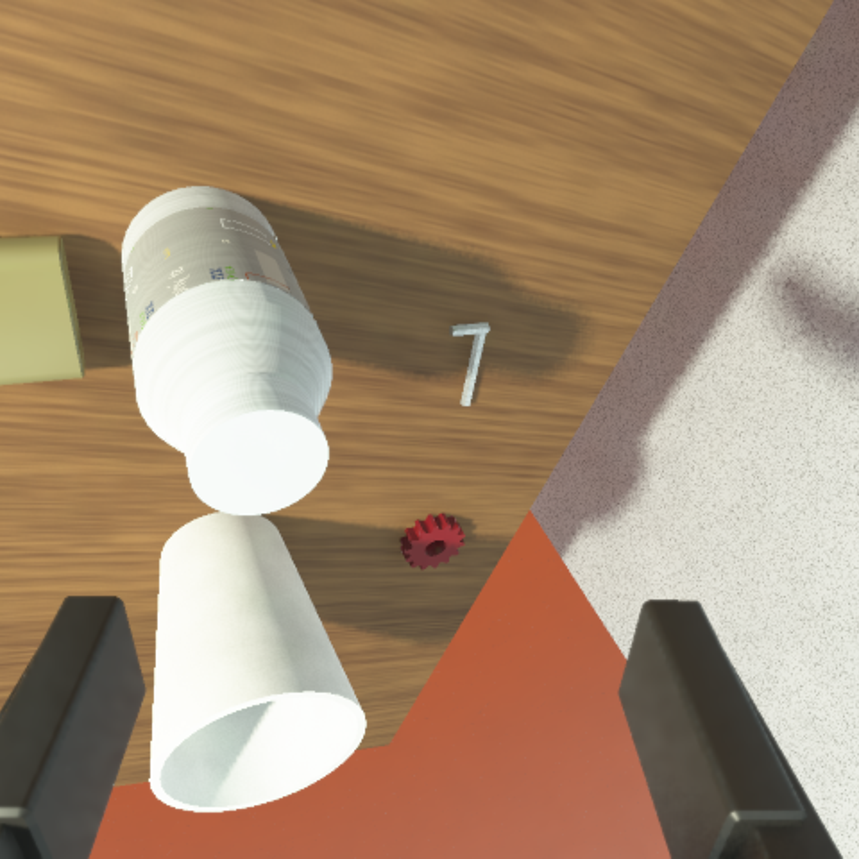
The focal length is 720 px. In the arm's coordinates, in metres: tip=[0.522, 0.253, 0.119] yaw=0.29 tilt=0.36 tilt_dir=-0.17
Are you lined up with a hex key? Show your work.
Hex key: at (475, 355)
Where the gripper would land: (206, 166)
Error right in the image ≈ 0.090 m
Error up in the image ≈ -0.082 m
Image right, in the arm's axes = (cos(yaw), sin(yaw)) = (cos(0.29), sin(0.29)) = (0.958, 0.286)
Image up, in the arm's axes = (-sin(yaw), cos(yaw)) = (-0.286, 0.958)
Move = error right * image right + error up * image up = 0.090 * (0.958, 0.286) + (-0.082) * (-0.286, 0.958) = (0.110, -0.053) m
New position = tip + move = (0.522, 0.253) + (0.110, -0.053) = (0.632, 0.200) m
Distance to move = sqrt(0.110^2 + (-0.053)^2) = 0.122 m
Lined up (within 0.02 m)? 0.122 >= 0.02, so no
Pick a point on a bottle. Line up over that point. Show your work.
Bottle: at (226, 349)
Where the gripper would land: (206, 166)
Error right in the image ≈ -0.008 m (measured in the arm's xy plane; from this camera angle, the point appears right of the landing spot)
Error up in the image ≈ -0.011 m
Image right, in the arm's axes = (cos(yaw), sin(yaw)) = (cos(0.29), sin(0.29)) = (0.958, 0.286)
Image up, in the arm's axes = (-sin(yaw), cos(yaw)) = (-0.286, 0.958)
Move = error right * image right + error up * image up = -0.008 * (0.958, 0.286) + (-0.011) * (-0.286, 0.958) = (-0.005, -0.013) m
New position = tip + move = (0.522, 0.253) + (-0.005, -0.013) = (0.517, 0.240) m
Distance to move = sqrt((-0.005)^2 + (-0.013)^2) = 0.014 m
Lined up before moving (within 0.02 m)? 0.014 < 0.02, so yes
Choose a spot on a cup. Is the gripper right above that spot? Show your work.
Cup: at (237, 659)
Where the gripper would land: (206, 166)
Error right in the image ≈ -0.019 m (measured in the arm's xy plane; from this camera angle, the point appears right of the landing spot)
Error up in the image ≈ -0.131 m
Image right, in the arm's axes = (cos(yaw), sin(yaw)) = (cos(0.29), sin(0.29)) = (0.958, 0.286)
Image up, in the arm's axes = (-sin(yaw), cos(yaw)) = (-0.286, 0.958)
Move = error right * image right + error up * image up = -0.019 * (0.958, 0.286) + (-0.131) * (-0.286, 0.958) = (0.019, -0.131) m
New position = tip + move = (0.522, 0.253) + (0.019, -0.131) = (0.541, 0.122) m
Distance to move = sqrt(0.019^2 + (-0.131)^2) = 0.132 m
Lined up (within 0.02 m)? 0.132 >= 0.02, so no
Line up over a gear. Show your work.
Gear: at (432, 541)
Where the gripper would land: (206, 166)
Error right in the image ≈ 0.077 m
Error up in the image ≈ -0.182 m
Image right, in the arm's axes = (cos(yaw), sin(yaw)) = (cos(0.29), sin(0.29)) = (0.958, 0.286)
Image up, in the arm's axes = (-sin(yaw), cos(yaw)) = (-0.286, 0.958)
Move = error right * image right + error up * image up = 0.077 * (0.958, 0.286) + (-0.182) * (-0.286, 0.958) = (0.126, -0.152) m
New position = tip + move = (0.522, 0.253) + (0.126, -0.152) = (0.648, 0.101) m
Distance to move = sqrt(0.126^2 + (-0.152)^2) = 0.197 m
Lined up before moving (within 0.02 m)? 0.197 >= 0.02, so no
